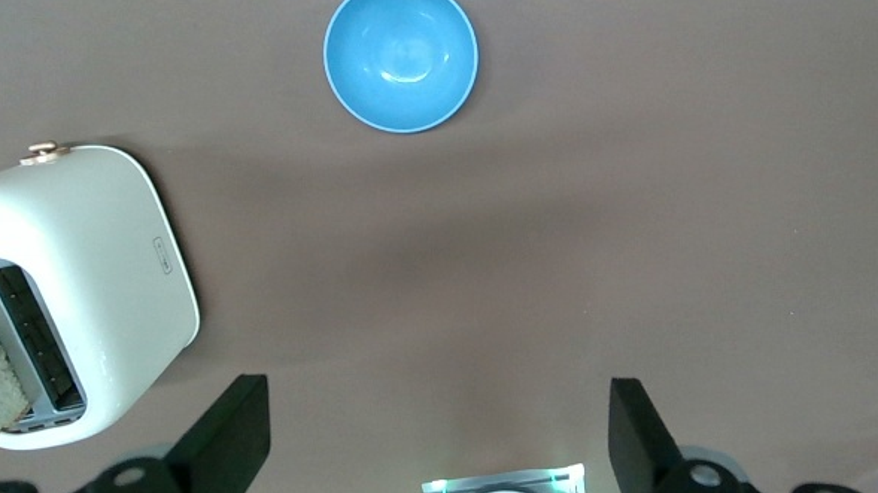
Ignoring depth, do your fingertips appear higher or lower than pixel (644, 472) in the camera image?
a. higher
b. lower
a

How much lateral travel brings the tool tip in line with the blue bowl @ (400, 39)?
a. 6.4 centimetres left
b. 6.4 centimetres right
a

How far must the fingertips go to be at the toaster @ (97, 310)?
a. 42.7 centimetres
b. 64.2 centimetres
a

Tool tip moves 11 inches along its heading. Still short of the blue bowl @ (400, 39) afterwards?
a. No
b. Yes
b

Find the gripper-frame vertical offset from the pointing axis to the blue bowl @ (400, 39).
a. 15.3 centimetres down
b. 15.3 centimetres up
b

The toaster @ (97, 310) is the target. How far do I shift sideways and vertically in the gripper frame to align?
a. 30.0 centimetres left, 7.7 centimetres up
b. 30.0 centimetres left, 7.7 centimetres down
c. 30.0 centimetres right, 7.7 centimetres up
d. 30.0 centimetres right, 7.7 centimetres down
b

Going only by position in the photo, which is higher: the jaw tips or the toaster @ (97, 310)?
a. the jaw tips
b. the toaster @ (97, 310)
b

